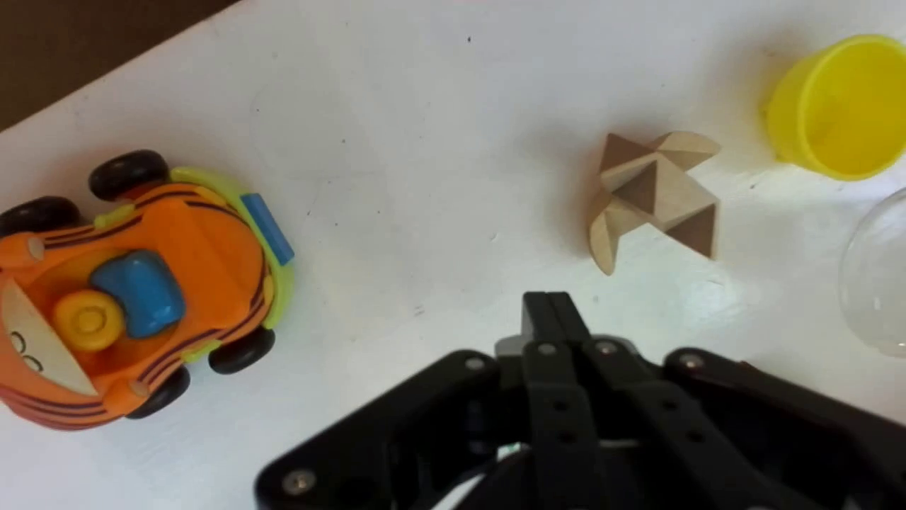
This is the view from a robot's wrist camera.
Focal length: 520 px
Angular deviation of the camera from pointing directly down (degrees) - 12 deg
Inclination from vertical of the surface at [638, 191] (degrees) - 32 deg
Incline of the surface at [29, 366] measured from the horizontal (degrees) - 23 deg
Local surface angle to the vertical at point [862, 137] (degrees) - 37 deg
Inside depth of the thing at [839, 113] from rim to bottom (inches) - 1.1in
